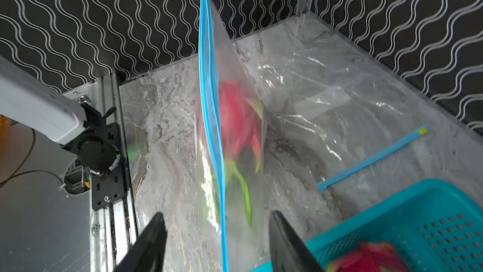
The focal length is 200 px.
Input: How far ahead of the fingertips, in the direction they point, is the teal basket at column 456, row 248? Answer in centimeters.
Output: 12.3 cm
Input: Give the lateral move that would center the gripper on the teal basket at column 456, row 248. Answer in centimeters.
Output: right by 34.8 cm
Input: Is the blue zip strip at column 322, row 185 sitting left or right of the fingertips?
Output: right
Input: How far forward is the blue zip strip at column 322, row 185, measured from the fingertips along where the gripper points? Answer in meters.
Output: 0.242 m
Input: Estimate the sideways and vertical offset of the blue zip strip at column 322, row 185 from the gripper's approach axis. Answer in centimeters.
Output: right by 20.7 cm, down by 22.2 cm
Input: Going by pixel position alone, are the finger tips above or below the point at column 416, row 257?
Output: above
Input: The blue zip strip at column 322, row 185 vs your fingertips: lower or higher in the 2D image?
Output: higher
